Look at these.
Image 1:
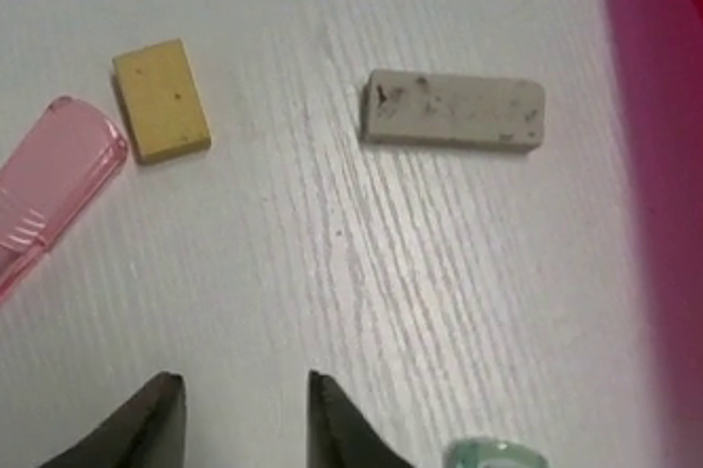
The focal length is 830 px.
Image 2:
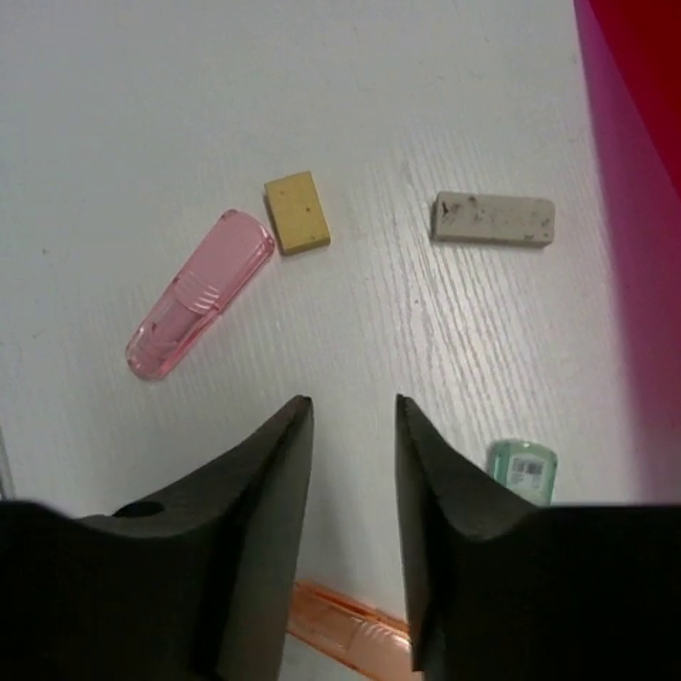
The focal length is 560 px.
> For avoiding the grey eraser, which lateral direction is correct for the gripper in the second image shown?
left
